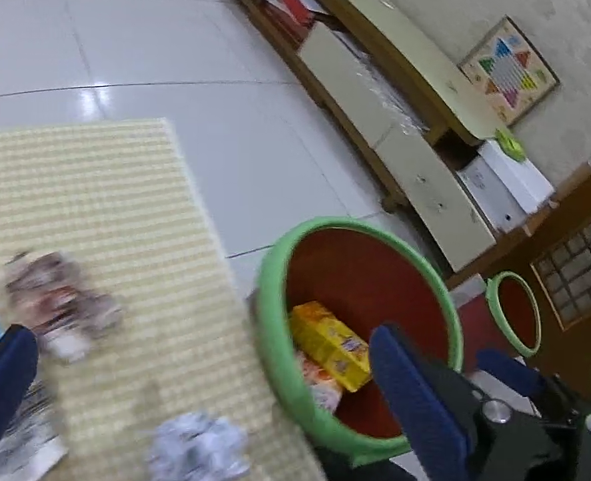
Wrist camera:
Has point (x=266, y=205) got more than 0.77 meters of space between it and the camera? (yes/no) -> Yes.
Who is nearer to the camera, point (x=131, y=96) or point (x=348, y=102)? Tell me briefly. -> The nearer one is point (x=131, y=96).
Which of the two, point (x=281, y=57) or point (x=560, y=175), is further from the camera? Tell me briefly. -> My answer is point (x=281, y=57).
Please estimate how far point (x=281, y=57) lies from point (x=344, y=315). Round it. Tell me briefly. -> About 1.3 meters.
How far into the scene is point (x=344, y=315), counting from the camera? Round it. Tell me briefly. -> The camera is 0.6 meters from point (x=344, y=315).
